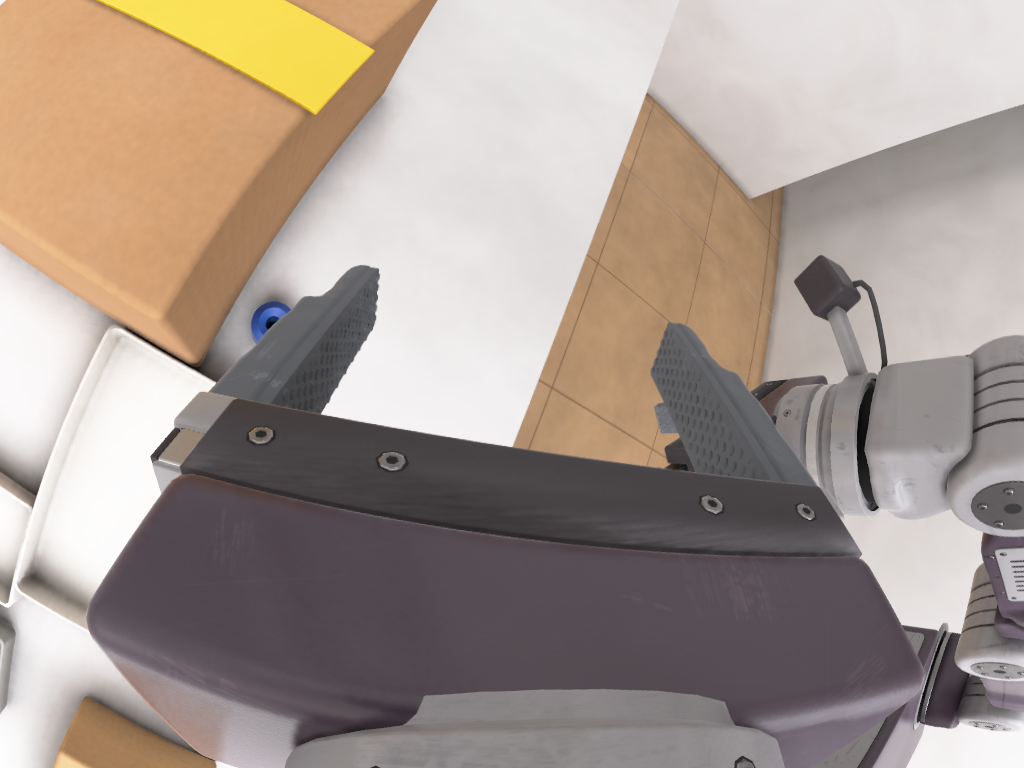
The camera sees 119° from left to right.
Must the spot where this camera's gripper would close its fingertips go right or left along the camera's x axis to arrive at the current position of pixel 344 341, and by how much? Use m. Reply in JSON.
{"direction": "left", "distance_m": 0.055}

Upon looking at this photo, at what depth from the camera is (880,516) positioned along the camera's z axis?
4.119 ft

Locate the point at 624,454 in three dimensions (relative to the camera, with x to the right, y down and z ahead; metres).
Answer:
(0.356, 0.223, 1.515)

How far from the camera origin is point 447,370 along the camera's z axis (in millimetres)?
437

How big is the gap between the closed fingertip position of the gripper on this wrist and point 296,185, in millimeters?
240

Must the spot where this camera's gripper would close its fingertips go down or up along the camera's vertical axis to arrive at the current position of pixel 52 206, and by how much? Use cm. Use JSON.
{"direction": "up", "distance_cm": 5.8}

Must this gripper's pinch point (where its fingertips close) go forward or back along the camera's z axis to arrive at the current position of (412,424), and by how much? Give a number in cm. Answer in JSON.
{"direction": "forward", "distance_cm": 23.1}

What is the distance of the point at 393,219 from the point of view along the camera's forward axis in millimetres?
421

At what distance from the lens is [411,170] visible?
1.423 ft

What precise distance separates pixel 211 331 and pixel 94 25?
0.737 ft

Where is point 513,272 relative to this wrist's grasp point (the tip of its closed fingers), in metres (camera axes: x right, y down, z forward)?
(-0.002, -0.088, 0.297)

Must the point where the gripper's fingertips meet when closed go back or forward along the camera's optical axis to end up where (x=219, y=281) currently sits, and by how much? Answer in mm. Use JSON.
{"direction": "forward", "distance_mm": 66}

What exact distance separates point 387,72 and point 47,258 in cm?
30.4

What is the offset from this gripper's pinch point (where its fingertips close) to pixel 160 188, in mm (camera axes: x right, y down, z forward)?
(-166, -67, -10)

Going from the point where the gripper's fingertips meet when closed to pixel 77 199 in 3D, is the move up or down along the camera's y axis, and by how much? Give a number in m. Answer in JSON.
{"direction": "up", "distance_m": 0.061}

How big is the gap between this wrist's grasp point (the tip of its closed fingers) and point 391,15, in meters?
0.227

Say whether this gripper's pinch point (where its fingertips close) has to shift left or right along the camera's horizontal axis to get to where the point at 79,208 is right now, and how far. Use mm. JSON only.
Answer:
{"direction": "left", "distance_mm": 201}

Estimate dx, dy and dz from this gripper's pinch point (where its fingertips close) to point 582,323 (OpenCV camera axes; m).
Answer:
(0.210, -0.160, 1.290)

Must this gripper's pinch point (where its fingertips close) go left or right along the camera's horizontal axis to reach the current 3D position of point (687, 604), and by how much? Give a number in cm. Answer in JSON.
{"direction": "right", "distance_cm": 1.8}

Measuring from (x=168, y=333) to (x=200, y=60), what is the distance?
14.6cm
